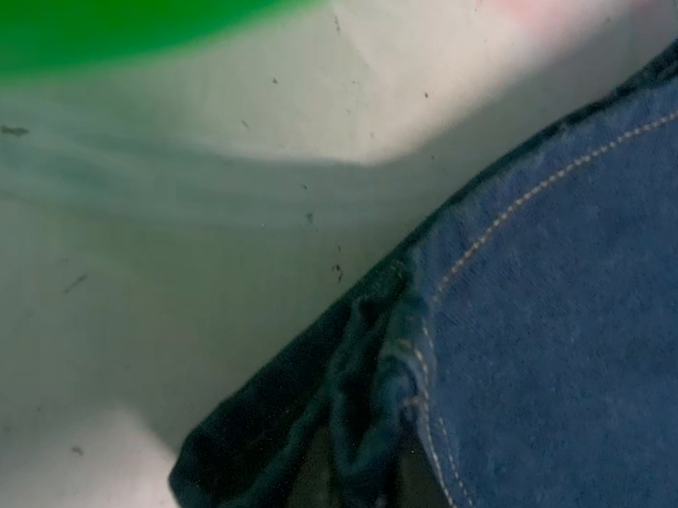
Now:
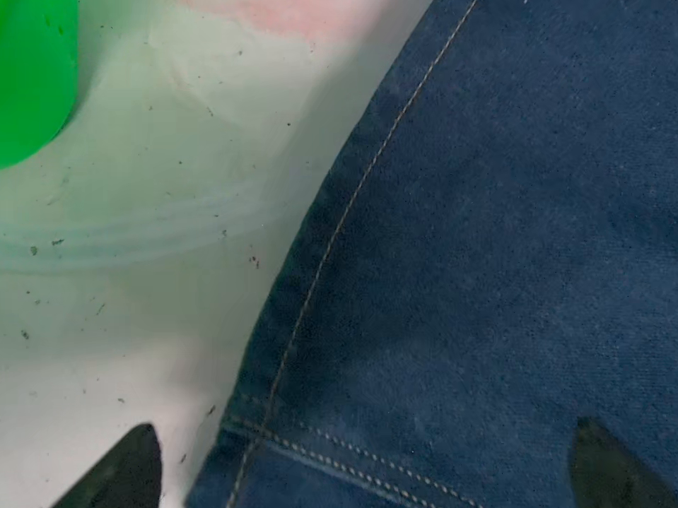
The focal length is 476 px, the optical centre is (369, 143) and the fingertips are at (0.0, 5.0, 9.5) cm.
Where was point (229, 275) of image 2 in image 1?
[296, 283]
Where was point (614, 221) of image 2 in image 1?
out of view
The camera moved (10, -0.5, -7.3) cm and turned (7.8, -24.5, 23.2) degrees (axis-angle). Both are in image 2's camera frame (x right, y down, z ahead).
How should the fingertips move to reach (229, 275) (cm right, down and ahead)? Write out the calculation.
Same point in image 1: (296, 283)
Lens distortion: small
Corrected for the turn = (296, 283) rotated by (-7.8, 24.5, -23.2) degrees = (584, 342)
Shift in x = 584 - 229 = 355 px
Pixels from centre = 584 - 369 = 215 px
Depth = (focal length * move right - pixels from centre * move ahead) / shift = (476 * 10 - 215 * (-7.3)) / 355 = (4760 - (-1569.5)) / 355 = 6329.5 / 355 = 17.8 cm
Right of the camera ≈ -5.2 cm
Down from the camera ≈ 4.6 cm
From the fingertips = (right, down, depth) - fingertips = (-5.2, 4.6, 17.8) - (0.0, 5.0, 9.5) = (-5.2, -0.4, 8.3) cm
Between the fingers? no
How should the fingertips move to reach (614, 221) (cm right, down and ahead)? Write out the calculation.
Same point in image 1: out of view, so can't triangulate
Estimated depth ≈ 16.9 cm
Right of the camera ≈ 8.7 cm
Down from the camera ≈ 2.6 cm
From the fingertips = (right, down, depth) - fingertips = (8.7, 2.6, 16.9) - (0.0, 5.0, 9.5) = (8.7, -2.4, 7.4) cm
Between the fingers? no
